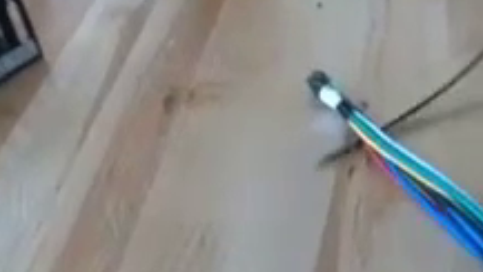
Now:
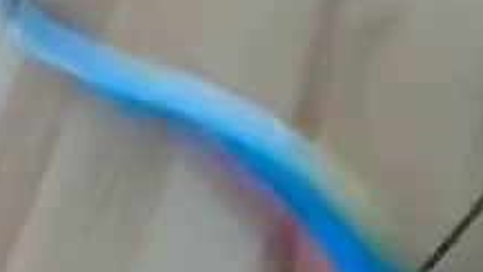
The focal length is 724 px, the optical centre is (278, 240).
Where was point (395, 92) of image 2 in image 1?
[391, 267]
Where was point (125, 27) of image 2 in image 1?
[166, 194]
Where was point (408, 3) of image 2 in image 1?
[400, 194]
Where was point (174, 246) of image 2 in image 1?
out of view
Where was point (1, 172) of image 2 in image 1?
out of view
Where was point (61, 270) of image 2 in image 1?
out of view
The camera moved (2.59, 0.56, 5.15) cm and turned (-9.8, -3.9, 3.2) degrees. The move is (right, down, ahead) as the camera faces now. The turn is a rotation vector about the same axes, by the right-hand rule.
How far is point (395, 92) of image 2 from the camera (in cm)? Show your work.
Same point in image 1: (391, 267)
Lens distortion: small
Without the rotation = (391, 267) rotated by (9.8, 3.9, -3.2) degrees = (441, 134)
Disparity in x = 441 - 395 = 46 px
Pixels from centre = 441 - 278 = 163 px
Depth = (focal length * move right - pixels from centre * move ahead) / disparity = (724 * 2.59 - 163 * 5.15) / 46 = (1875.16 - 839.45) / 46 = 1035.71 / 46 = 22.5 cm
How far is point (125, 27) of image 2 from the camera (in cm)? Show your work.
Same point in image 1: (166, 194)
Lens distortion: small
Without the rotation = (166, 194) rotated by (9.8, 3.9, -3.2) degrees = (208, 73)
Disparity in x = 208 - 125 = 83 px
Pixels from centre = 208 - 278 = -70 px
Depth = (focal length * move right - pixels from centre * move ahead) / disparity = (724 * 2.59 - (-70) * 5.15) / 83 = (1875.16 - (-360.5)) / 83 = 2235.66 / 83 = 26.9 cm
